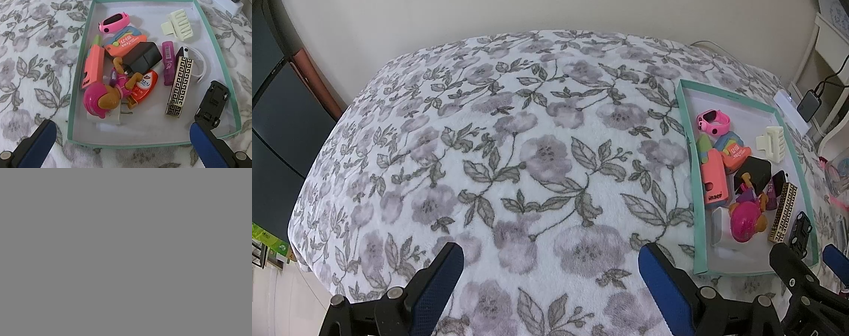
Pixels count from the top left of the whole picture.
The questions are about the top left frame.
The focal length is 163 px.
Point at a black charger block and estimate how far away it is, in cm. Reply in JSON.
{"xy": [144, 56], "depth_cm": 22.0}
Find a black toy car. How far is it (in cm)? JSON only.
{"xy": [212, 100], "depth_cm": 19.5}
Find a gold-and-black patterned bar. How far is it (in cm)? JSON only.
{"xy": [179, 88], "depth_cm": 20.3}
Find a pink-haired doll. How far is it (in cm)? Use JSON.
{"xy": [102, 100], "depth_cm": 16.8}
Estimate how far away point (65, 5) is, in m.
0.369
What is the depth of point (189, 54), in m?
0.252
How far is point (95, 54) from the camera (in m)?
0.238
